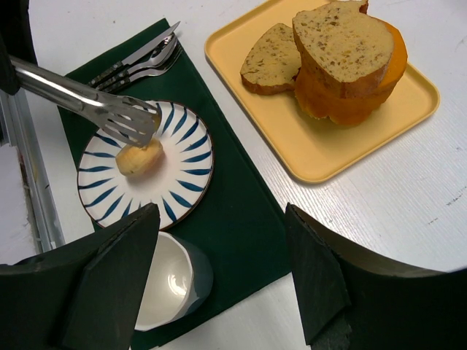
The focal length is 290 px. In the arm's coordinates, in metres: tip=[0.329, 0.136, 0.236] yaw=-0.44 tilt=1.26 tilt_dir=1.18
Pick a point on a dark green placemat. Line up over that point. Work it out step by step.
Dark green placemat: at (236, 224)
Spot straight below the gripper: (255, 255)
Offset right in the picture ≈ -0.025 m
Offset up in the picture ≈ 0.038 m
Picture right, in the arm's axes = (cos(yaw), sin(yaw)) = (cos(-0.44), sin(-0.44)) = (0.905, -0.426)
Picture up, in the arm's axes = (-sin(yaw), cos(yaw)) = (0.426, 0.905)
Move = offset right × picture right + offset up × picture up = -0.025 × (0.905, -0.426) + 0.038 × (0.426, 0.905) = (-0.006, 0.045) m
Goal = tip + move = (0.329, 0.136) + (-0.006, 0.045) = (0.323, 0.181) m
Distance to move = √((-0.006)² + 0.045²) = 0.045 m
Lined up to begin with (within 0.02 m)? 0.045 ≥ 0.02, so no
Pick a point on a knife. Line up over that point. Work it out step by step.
Knife: at (148, 47)
Spot straight below the gripper: (255, 255)
Offset right in the picture ≈ -0.174 m
Offset up in the picture ≈ 0.342 m
Picture right, in the arm's axes = (cos(yaw), sin(yaw)) = (cos(-0.44), sin(-0.44)) = (0.905, -0.426)
Picture up, in the arm's axes = (-sin(yaw), cos(yaw)) = (0.426, 0.905)
Move = offset right × picture right + offset up × picture up = -0.174 × (0.905, -0.426) + 0.342 × (0.426, 0.905) = (-0.012, 0.384) m
Goal = tip + move = (0.329, 0.136) + (-0.012, 0.384) = (0.317, 0.520) m
Distance to move = √((-0.012)² + 0.384²) = 0.384 m
Lined up to begin with (within 0.02 m)? 0.384 ≥ 0.02, so no
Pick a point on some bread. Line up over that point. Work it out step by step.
Bread: at (271, 65)
Spot straight below the gripper: (255, 255)
Offset right in the picture ≈ 0.030 m
Offset up in the picture ≈ 0.266 m
Picture right, in the arm's axes = (cos(yaw), sin(yaw)) = (cos(-0.44), sin(-0.44)) = (0.905, -0.426)
Picture up, in the arm's axes = (-sin(yaw), cos(yaw)) = (0.426, 0.905)
Move = offset right × picture right + offset up × picture up = 0.030 × (0.905, -0.426) + 0.266 × (0.426, 0.905) = (0.140, 0.228) m
Goal = tip + move = (0.329, 0.136) + (0.140, 0.228) = (0.469, 0.364) m
Distance to move = √(0.140² + 0.228²) = 0.268 m
Lined up to begin with (within 0.02 m)? 0.268 ≥ 0.02, so no
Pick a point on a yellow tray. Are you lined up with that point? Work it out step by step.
Yellow tray: at (317, 149)
Spot straight below the gripper: (255, 255)
Offset right in the picture ≈ 0.084 m
Offset up in the picture ≈ 0.139 m
Picture right, in the arm's axes = (cos(yaw), sin(yaw)) = (cos(-0.44), sin(-0.44)) = (0.905, -0.426)
Picture up, in the arm's axes = (-sin(yaw), cos(yaw)) = (0.426, 0.905)
Move = offset right × picture right + offset up × picture up = 0.084 × (0.905, -0.426) + 0.139 × (0.426, 0.905) = (0.135, 0.090) m
Goal = tip + move = (0.329, 0.136) + (0.135, 0.090) = (0.464, 0.226) m
Distance to move = √(0.135² + 0.090²) = 0.162 m
Lined up (within 0.02 m)? 0.162 ≥ 0.02, so no
